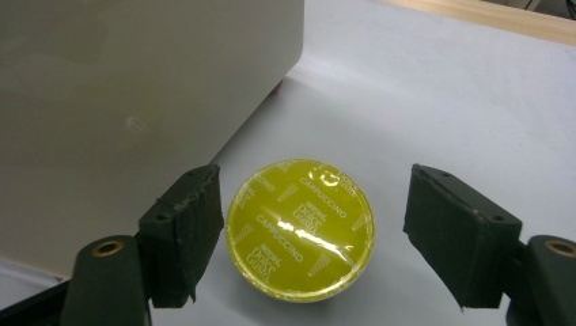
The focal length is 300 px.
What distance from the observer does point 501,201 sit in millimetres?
150

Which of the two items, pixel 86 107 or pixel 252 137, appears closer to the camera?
pixel 86 107

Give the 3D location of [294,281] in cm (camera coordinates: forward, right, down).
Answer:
(9.5, 0.2, 3.9)

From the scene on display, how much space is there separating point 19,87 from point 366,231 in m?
0.10

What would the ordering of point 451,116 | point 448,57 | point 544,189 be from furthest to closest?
point 448,57 → point 451,116 → point 544,189

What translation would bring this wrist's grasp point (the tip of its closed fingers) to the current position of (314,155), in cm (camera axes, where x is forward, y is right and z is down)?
(5.4, 0.6, -1.1)

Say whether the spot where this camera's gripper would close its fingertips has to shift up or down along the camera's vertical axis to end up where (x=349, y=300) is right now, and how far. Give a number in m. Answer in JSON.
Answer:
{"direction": "down", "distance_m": 0.053}

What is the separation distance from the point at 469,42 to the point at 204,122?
21.0 cm

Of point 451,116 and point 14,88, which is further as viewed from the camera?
point 451,116

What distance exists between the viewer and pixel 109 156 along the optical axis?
0.10 m

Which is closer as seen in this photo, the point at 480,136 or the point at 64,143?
the point at 64,143

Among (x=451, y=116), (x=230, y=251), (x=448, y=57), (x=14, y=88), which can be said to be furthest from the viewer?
(x=448, y=57)

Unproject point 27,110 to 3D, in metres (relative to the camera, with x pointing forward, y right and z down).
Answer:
(0.070, -0.062, -0.012)

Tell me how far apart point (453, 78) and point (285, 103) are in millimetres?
116

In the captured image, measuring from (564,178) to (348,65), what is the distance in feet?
0.46

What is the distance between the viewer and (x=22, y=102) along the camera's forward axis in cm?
6.9

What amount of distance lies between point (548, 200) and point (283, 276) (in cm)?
14.7

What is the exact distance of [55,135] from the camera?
3.06 inches

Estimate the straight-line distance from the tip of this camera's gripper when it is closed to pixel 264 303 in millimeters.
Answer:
58

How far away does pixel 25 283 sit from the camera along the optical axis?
123mm

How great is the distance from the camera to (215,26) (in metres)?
0.12

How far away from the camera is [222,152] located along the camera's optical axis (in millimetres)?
169

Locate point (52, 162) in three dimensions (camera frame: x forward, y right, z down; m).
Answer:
(0.080, -0.064, 0.000)

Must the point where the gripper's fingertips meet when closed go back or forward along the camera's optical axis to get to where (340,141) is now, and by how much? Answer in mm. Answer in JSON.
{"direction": "forward", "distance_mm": 59}

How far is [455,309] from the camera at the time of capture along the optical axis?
124 millimetres

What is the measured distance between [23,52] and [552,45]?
0.30 m

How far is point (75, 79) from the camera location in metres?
0.08
